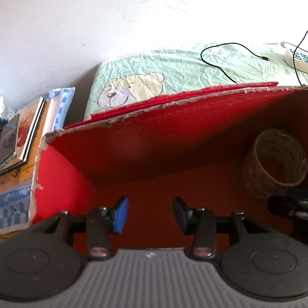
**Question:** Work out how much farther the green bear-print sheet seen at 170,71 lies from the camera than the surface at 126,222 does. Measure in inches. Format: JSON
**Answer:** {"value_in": 6.8}

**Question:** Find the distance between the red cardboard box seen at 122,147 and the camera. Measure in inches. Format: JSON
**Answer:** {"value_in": 6.8}

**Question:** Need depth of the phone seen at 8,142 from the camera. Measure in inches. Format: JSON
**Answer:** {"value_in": 12.5}

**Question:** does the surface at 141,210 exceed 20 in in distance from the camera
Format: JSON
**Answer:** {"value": false}

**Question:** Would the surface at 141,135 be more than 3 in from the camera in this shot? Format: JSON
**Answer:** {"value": true}

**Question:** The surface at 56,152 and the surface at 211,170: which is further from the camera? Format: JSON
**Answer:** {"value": "surface at 211,170"}

